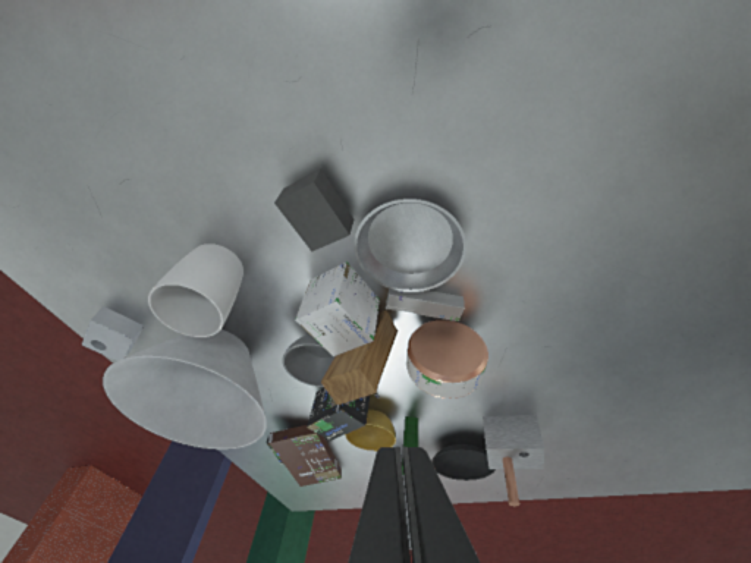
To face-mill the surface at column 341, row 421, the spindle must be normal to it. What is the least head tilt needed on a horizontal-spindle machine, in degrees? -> 89
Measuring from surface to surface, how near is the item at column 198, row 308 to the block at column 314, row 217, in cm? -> 9.0
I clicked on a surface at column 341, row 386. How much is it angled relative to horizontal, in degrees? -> 16
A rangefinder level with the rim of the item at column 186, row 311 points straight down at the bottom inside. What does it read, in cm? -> 7.0
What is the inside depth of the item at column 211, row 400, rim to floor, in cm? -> 8.6
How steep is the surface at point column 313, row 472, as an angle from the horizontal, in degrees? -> 12
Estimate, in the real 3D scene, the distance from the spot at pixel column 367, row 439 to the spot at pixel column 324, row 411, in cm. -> 12.7
